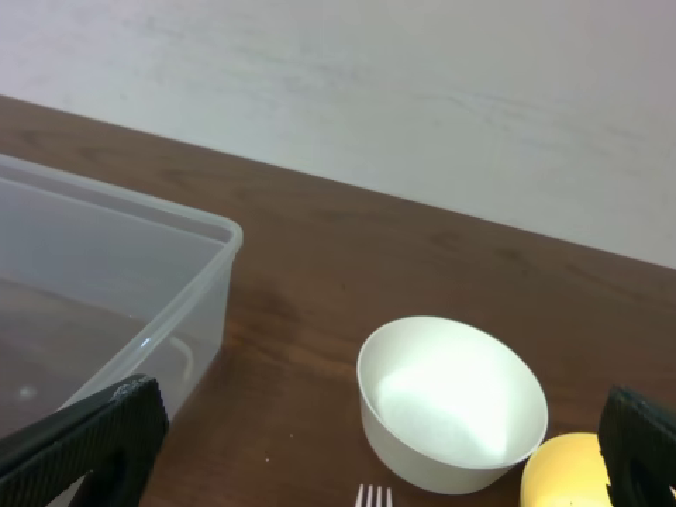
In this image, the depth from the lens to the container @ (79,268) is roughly 33.0 centimetres.
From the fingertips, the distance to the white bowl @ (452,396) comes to 25.5 centimetres.
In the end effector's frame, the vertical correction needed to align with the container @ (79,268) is 7.7 centimetres down.
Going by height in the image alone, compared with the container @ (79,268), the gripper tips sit lower.
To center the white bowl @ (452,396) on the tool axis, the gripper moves 5.6 centimetres to the right and 16.3 centimetres down.
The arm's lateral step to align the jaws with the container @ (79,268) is 21.6 centimetres to the left.
